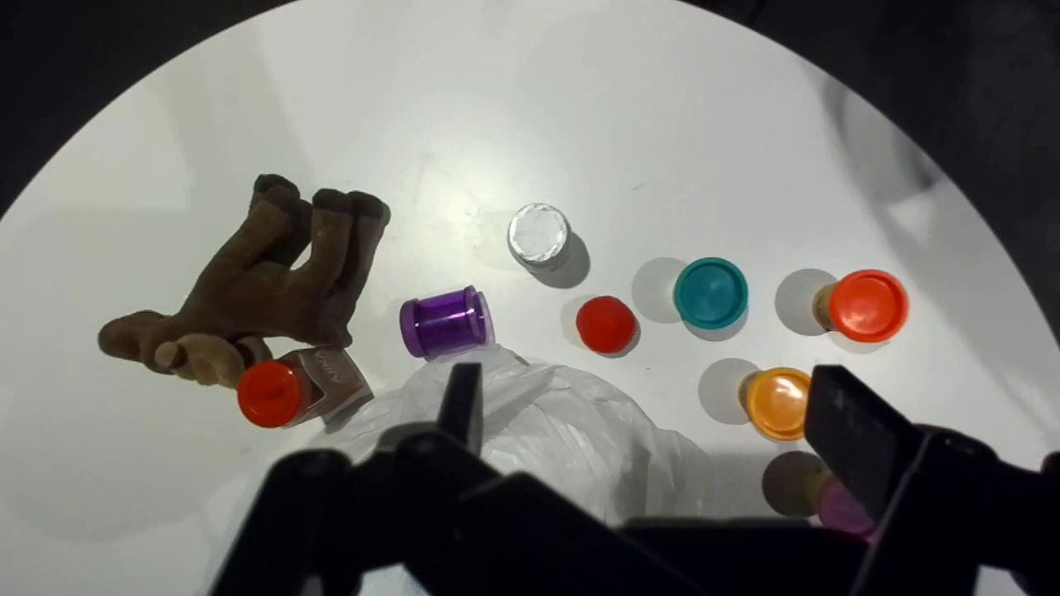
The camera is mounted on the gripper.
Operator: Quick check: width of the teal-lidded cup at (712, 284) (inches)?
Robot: 2.0 inches
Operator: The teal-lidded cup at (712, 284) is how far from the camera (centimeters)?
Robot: 43.3 centimeters
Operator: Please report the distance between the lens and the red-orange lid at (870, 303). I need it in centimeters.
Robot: 42.9 centimeters
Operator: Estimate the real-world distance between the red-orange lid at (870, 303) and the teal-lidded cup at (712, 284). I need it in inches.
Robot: 4.4 inches
